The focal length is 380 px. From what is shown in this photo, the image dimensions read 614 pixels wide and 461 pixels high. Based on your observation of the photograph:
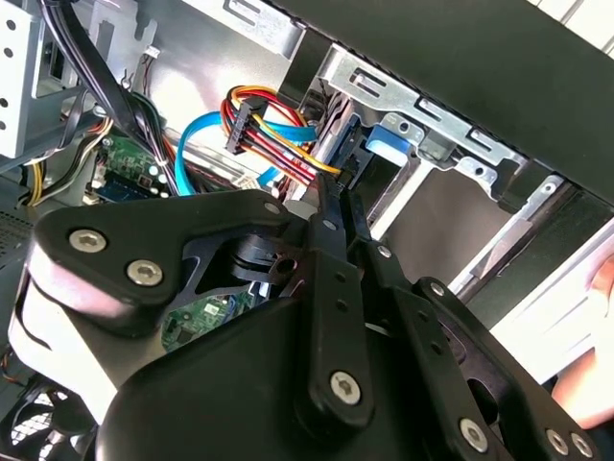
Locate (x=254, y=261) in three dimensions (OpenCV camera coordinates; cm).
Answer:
(-1.5, 1.0, 11.4)

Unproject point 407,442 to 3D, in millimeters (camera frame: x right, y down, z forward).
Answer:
(18, 39, 68)

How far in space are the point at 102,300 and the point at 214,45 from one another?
265 millimetres

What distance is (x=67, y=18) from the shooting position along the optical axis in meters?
0.16

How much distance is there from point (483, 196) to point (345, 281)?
0.479ft

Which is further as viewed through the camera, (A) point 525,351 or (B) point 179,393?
(A) point 525,351

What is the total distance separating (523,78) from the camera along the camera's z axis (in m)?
0.12

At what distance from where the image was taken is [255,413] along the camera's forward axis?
0.200 feet

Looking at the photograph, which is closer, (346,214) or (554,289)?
(346,214)

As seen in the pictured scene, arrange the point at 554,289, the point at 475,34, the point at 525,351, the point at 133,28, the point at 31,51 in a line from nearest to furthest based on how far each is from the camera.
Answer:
1. the point at 475,34
2. the point at 31,51
3. the point at 133,28
4. the point at 554,289
5. the point at 525,351

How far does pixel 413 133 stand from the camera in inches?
5.70

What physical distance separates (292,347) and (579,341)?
448mm

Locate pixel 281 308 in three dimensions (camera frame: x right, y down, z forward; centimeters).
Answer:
(-0.5, 1.8, 8.5)

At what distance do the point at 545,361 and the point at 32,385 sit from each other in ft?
1.71

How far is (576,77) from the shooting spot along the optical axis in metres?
0.12

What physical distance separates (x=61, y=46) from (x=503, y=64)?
183 mm

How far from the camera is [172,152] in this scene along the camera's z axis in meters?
0.26

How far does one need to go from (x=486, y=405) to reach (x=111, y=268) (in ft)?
0.30

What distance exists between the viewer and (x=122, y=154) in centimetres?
31.5

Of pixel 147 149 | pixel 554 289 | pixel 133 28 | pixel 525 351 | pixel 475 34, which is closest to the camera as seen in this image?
pixel 475 34

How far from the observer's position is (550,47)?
0.11 metres

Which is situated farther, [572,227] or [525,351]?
[525,351]

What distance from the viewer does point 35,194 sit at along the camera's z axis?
31.6 cm
